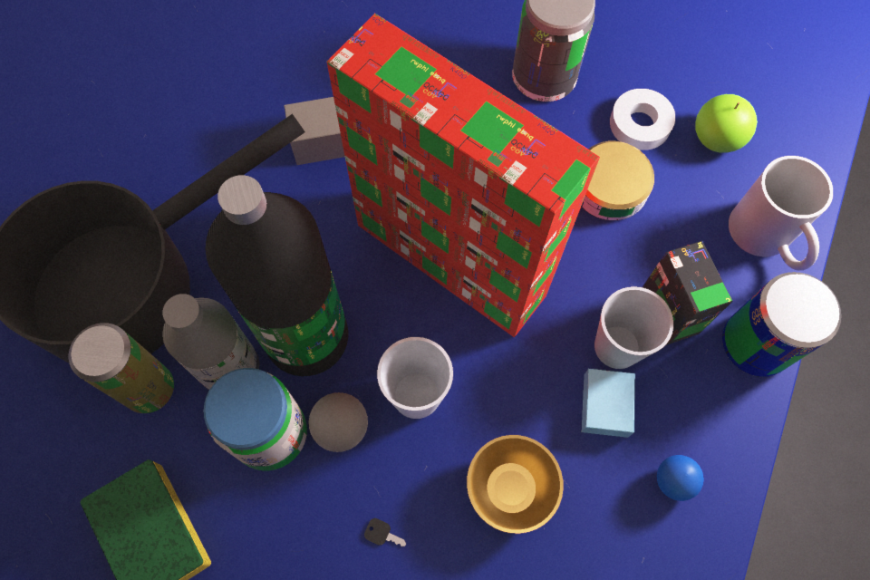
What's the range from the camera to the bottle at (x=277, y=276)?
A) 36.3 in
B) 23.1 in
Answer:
B
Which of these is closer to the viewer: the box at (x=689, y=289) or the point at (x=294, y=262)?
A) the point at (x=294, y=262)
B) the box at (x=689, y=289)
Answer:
A
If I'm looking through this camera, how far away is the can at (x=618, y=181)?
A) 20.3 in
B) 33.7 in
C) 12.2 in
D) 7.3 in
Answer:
B
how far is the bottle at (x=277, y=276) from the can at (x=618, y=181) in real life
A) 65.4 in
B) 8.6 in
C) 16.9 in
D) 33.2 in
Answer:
C
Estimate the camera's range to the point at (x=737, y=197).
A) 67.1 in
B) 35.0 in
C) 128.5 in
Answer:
B
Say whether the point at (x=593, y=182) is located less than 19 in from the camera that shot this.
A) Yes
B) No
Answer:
B
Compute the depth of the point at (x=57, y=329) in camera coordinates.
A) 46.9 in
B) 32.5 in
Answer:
B
